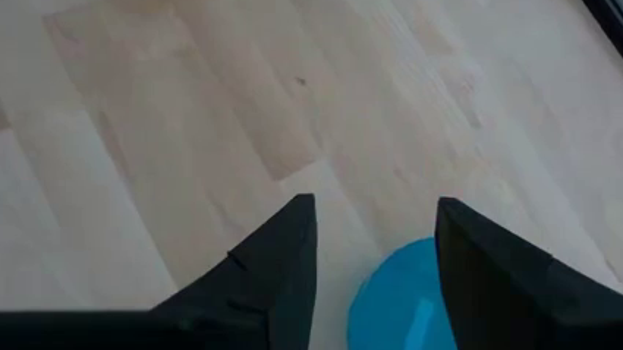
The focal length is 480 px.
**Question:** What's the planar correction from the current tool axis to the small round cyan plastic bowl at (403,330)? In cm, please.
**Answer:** right 4.3, then down 18.3

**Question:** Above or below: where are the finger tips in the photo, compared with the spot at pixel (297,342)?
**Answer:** above

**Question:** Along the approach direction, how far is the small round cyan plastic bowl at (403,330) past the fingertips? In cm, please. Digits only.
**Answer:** 16.4

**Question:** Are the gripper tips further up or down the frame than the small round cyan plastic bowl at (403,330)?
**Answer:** up

